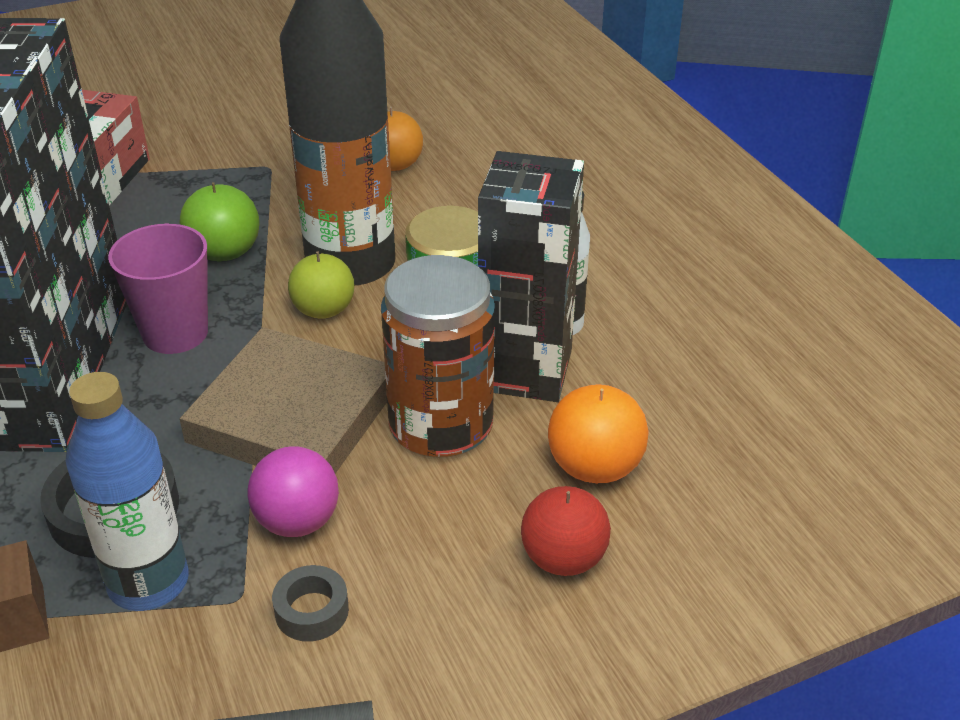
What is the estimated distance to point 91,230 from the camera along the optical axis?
1.008m

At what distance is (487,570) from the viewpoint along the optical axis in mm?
869

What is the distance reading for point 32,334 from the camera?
0.882 meters

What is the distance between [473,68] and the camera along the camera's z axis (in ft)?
4.824

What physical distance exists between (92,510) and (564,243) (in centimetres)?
38.7

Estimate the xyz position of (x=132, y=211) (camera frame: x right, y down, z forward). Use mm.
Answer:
(-357, -153, 1226)

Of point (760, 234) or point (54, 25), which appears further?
point (760, 234)

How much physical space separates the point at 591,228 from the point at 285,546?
0.491 metres

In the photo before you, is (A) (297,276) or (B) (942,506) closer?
(B) (942,506)

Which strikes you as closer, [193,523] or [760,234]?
[193,523]

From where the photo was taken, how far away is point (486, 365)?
3.002ft

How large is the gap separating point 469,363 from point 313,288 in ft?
0.729

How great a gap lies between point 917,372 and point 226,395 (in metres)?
0.591

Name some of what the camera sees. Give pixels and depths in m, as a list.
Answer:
- jar (439,354): 0.881 m
- bottle (124,497): 0.768 m

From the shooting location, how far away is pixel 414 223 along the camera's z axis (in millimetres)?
1149

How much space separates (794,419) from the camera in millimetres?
992

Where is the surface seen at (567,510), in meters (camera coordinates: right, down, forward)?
(0.061, 0.105, 0.835)

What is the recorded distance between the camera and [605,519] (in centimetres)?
84.6
